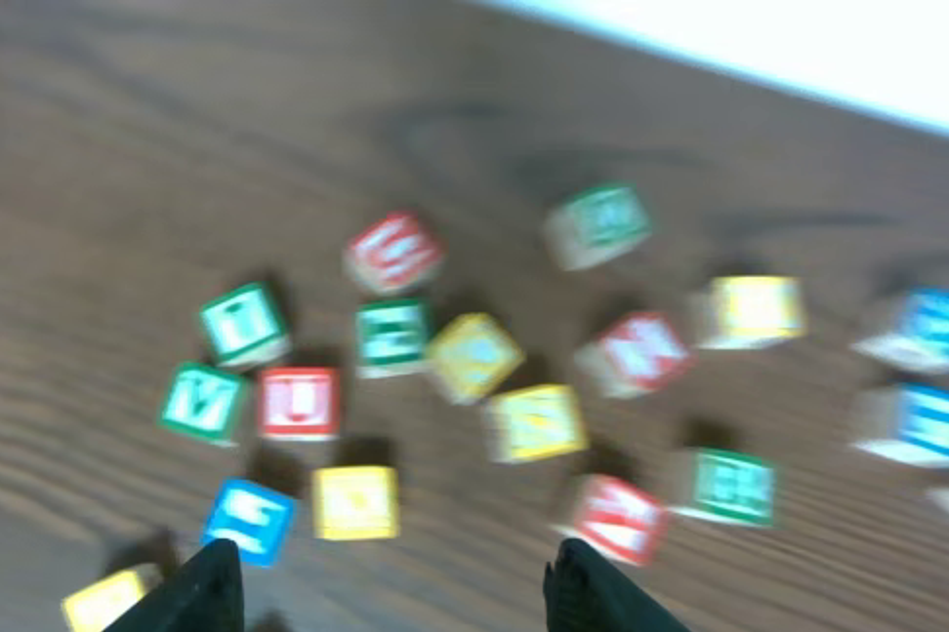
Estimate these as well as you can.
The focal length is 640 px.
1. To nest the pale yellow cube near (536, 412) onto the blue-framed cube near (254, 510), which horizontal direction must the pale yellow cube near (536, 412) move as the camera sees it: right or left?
left
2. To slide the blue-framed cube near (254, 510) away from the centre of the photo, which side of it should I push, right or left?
right
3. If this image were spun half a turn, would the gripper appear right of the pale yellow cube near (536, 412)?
yes
